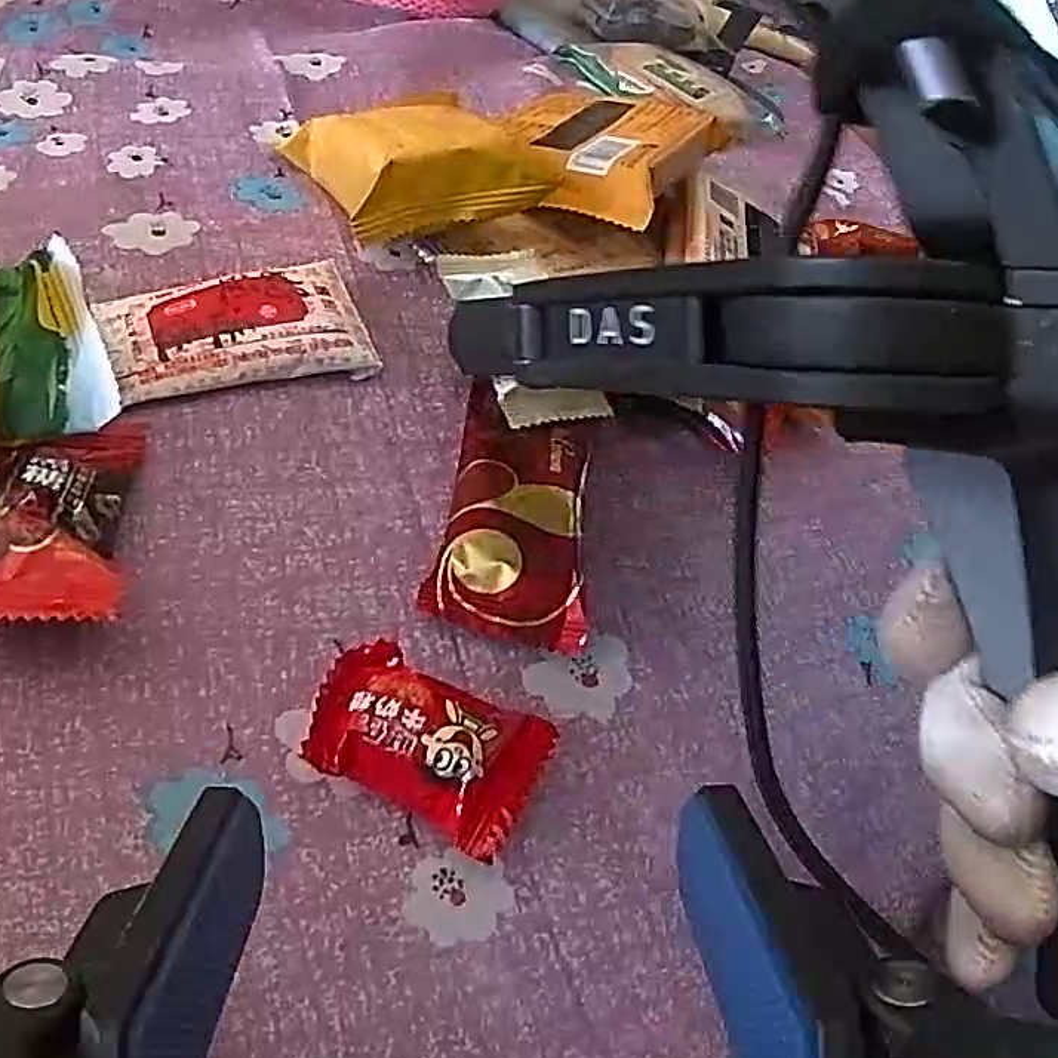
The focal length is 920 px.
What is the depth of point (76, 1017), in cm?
7.1
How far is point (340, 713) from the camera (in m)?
0.16
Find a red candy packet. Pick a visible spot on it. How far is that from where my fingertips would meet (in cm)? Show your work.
Where the fingertips would meet: pixel (466, 807), depth ~ 13.1 cm
Red candy packet: pixel (409, 737), depth ~ 15.6 cm
Forward = object depth - fingertip depth = 15.6 - 13.1 = 2.5 cm
Right of the fingertips ~ -1.0 cm
Down from the fingertips ~ -0.6 cm
Total distance = sqrt(forward**2 + right**2 + down**2) = sqrt(2.5**2 + (-1.0)**2 + (-0.6)**2) = 2.8 cm
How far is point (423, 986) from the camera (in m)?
0.14
